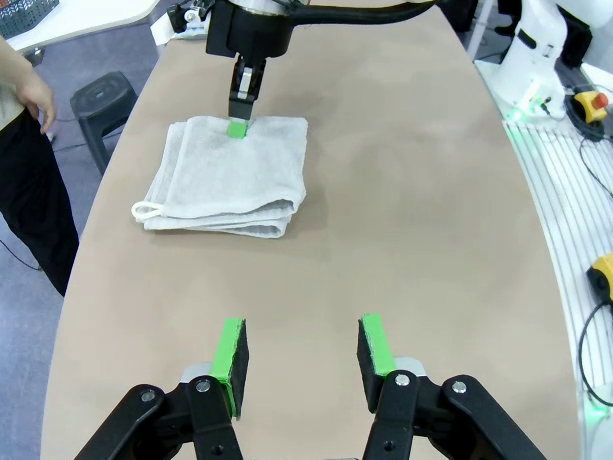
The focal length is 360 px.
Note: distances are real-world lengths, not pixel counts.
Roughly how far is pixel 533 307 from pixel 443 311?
0.120 metres

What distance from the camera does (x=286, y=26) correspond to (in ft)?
1.072

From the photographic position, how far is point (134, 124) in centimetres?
50.0

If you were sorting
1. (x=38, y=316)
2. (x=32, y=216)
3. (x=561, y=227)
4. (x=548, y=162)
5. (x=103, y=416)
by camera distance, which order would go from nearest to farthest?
(x=103, y=416), (x=561, y=227), (x=548, y=162), (x=32, y=216), (x=38, y=316)

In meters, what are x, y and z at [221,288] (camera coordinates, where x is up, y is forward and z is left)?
(-0.061, 0.370, 0.089)

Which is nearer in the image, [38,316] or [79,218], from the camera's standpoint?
[38,316]

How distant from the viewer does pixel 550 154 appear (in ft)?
2.232

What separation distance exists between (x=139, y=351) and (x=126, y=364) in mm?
20

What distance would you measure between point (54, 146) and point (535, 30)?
2.269 meters

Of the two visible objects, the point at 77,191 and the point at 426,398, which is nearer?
the point at 426,398

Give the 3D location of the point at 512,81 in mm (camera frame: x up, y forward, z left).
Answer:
(353, 712, -486)

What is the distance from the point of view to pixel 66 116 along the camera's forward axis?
6.072 ft

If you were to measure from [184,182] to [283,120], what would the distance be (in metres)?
0.154

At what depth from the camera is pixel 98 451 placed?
0.221 ft

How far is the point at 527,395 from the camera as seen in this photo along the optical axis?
0.309 metres

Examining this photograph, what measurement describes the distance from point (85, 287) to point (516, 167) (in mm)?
597

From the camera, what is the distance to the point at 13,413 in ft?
3.225

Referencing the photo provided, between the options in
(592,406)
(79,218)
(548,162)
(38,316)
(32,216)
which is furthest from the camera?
(79,218)

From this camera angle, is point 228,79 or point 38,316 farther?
point 38,316

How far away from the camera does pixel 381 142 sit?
1.574 ft

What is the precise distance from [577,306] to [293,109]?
58.4 centimetres

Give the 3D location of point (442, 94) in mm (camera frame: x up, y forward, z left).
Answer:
(225, 545, -225)

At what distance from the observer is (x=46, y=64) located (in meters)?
2.221
